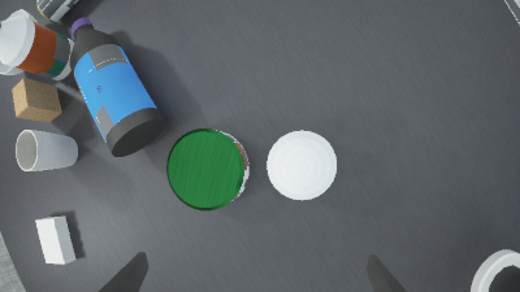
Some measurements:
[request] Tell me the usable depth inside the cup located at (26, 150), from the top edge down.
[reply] 7.7 centimetres
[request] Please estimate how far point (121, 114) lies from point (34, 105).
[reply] 16.4 centimetres
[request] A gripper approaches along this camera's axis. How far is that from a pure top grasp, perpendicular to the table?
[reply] 8 degrees
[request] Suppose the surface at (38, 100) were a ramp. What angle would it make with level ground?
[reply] 90 degrees
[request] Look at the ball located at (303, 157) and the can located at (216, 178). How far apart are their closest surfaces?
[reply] 2.3 centimetres
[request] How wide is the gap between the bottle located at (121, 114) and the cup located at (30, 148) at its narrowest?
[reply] 6.9 centimetres
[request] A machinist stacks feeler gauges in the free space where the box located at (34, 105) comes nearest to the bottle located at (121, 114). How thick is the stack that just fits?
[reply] 7.1 centimetres
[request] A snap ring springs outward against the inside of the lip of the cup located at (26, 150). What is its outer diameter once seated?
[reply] 4.7 centimetres
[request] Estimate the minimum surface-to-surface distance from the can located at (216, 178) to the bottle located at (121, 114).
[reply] 2.8 centimetres
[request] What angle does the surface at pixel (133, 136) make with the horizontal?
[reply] 89 degrees
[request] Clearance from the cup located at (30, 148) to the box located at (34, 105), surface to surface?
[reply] 3.3 centimetres
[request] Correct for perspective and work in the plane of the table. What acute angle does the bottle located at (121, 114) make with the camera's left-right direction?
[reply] 53 degrees
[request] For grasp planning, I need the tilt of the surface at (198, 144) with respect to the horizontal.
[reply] 0 degrees
